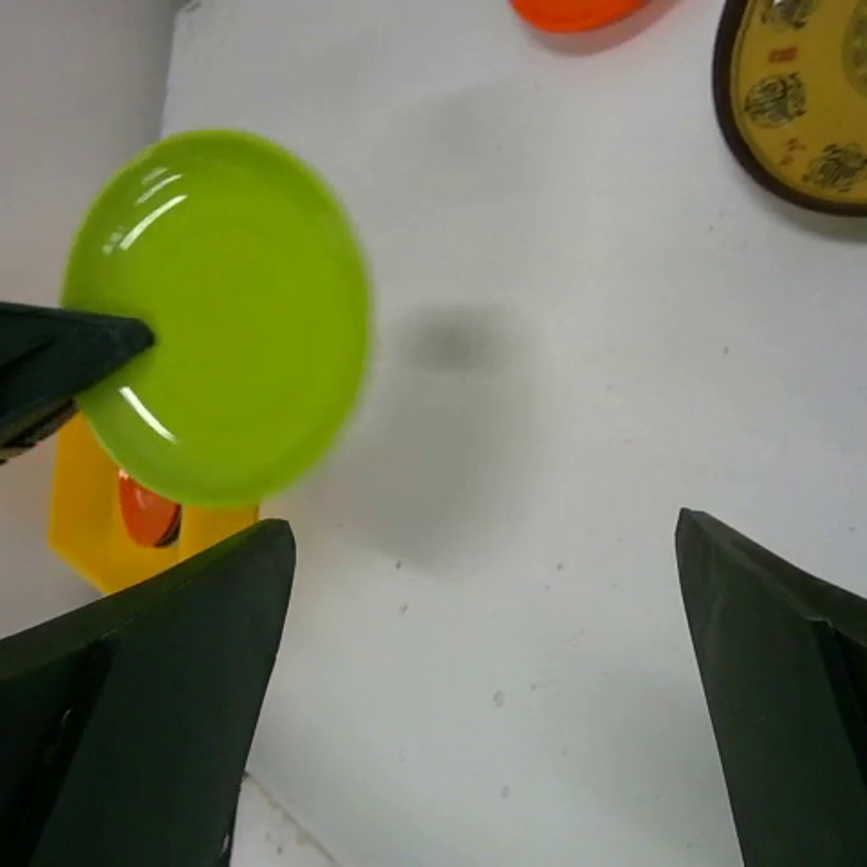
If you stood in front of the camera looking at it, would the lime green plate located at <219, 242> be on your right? yes
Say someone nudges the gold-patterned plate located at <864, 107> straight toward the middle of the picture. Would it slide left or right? left
